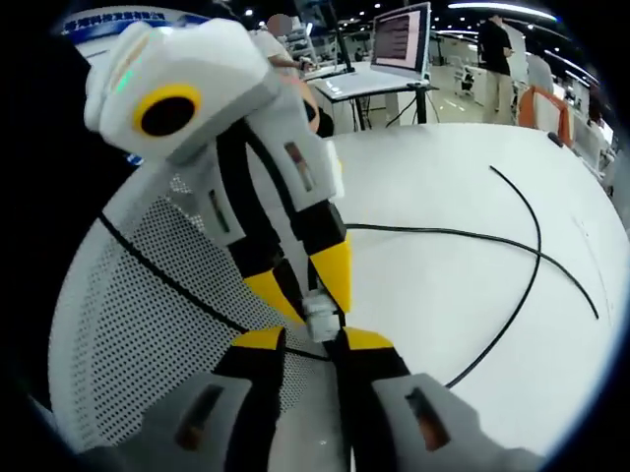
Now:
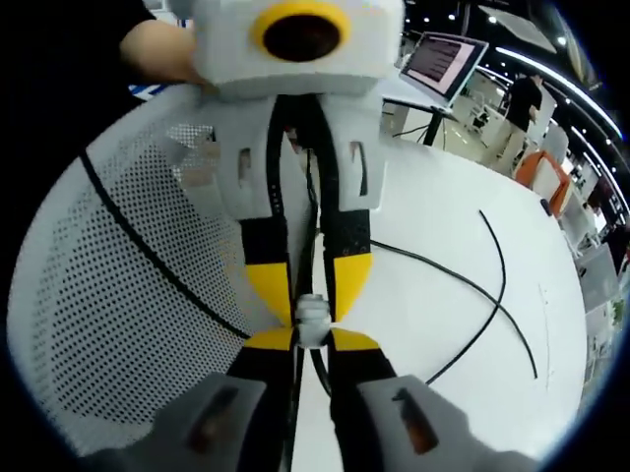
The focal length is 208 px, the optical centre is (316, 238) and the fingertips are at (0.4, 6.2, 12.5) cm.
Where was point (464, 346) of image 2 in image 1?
[515, 307]
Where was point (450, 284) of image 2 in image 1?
[482, 247]
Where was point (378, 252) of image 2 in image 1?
[398, 236]
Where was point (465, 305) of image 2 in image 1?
[504, 264]
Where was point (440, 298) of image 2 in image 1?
[475, 265]
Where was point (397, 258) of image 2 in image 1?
[419, 237]
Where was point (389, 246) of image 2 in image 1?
[408, 228]
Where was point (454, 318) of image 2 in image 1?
[496, 281]
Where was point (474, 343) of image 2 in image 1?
[526, 301]
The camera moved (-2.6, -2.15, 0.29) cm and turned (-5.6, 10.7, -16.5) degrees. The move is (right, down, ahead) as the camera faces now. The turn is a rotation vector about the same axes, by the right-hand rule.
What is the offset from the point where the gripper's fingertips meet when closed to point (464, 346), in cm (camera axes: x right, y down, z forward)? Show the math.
Same point in image 1: (515, 307)
Lens distortion: too large to triangulate
Depth: about 21.2 cm
Right of the camera: about 21.4 cm
Down from the camera: about 15.7 cm
Offset = (right, down, depth) - fingertips = (21.4, 15.7, 21.2) - (0.4, 6.2, 12.5) = (21.0, 9.5, 8.7) cm
Between the fingers? no
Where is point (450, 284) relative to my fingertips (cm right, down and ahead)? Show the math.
Same point in image 1: (482, 247)
Lens distortion: too large to triangulate
Depth: about 26.9 cm
Right of the camera: about 21.0 cm
Down from the camera: about 7.3 cm
Offset = (right, down, depth) - fingertips = (21.0, 7.3, 26.9) - (0.4, 6.2, 12.5) = (20.6, 1.1, 14.4) cm
Between the fingers? no
